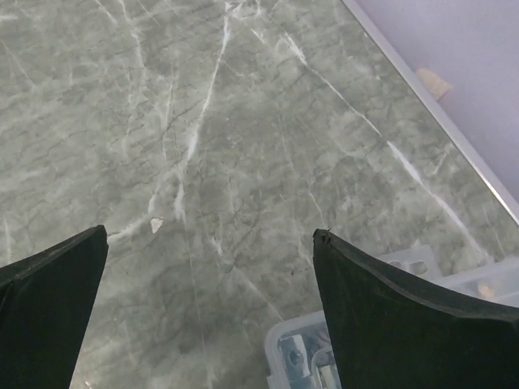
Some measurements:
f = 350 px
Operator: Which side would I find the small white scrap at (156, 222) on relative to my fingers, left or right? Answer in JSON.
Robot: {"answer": "left"}
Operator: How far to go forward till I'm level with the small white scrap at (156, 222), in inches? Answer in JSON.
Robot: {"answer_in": 1.3}
